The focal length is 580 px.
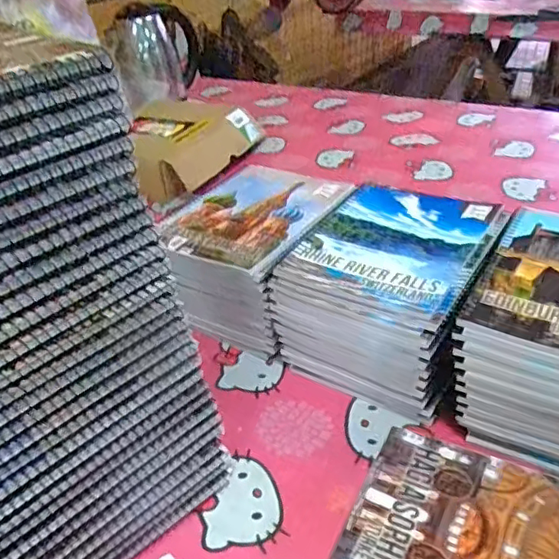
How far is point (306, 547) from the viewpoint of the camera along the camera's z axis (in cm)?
42.9

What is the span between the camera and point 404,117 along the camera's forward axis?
114.0cm

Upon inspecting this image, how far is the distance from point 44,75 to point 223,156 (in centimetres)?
69.7

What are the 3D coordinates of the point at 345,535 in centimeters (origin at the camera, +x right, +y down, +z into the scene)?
(4.9, 18.8, 42.9)

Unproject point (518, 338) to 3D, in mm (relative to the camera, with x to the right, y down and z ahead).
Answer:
(175, 43, 427)

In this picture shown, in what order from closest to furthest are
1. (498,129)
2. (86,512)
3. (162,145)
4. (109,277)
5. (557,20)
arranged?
(109,277), (86,512), (162,145), (498,129), (557,20)

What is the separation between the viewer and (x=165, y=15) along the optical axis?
127.7 cm

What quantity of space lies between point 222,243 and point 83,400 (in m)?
0.245

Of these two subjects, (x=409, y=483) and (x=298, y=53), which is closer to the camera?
(x=409, y=483)

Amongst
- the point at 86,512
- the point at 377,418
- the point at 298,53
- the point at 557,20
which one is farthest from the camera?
the point at 298,53

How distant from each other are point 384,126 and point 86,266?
0.897m

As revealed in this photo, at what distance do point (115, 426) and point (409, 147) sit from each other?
2.628 ft

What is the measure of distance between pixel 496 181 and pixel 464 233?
1.293 feet

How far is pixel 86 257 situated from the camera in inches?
13.06

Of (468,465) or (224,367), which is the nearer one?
(468,465)

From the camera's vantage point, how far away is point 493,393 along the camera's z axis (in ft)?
1.500

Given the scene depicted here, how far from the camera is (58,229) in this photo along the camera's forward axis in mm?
314

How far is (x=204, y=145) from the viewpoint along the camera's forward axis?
95.9cm

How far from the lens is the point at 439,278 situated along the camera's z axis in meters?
0.488

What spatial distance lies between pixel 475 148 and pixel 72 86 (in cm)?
83.8

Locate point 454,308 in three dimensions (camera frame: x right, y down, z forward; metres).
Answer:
(0.138, 0.023, 0.460)

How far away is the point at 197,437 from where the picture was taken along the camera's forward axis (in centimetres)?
43.9

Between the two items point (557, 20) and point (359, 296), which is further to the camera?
point (557, 20)
